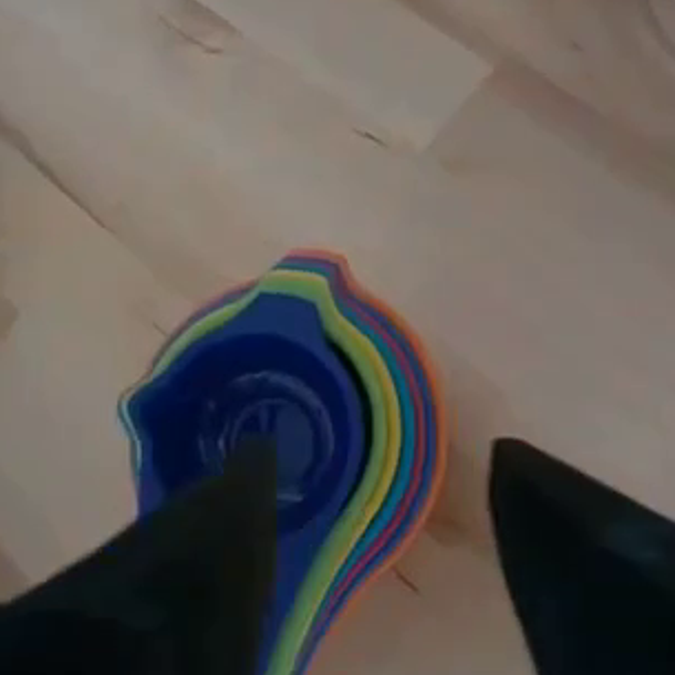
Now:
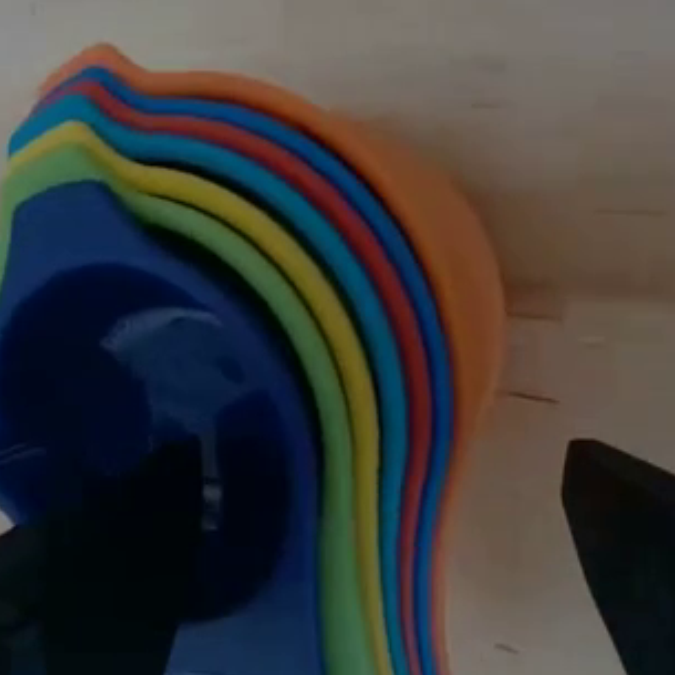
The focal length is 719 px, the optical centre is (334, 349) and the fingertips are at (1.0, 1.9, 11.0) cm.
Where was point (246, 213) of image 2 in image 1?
[380, 363]
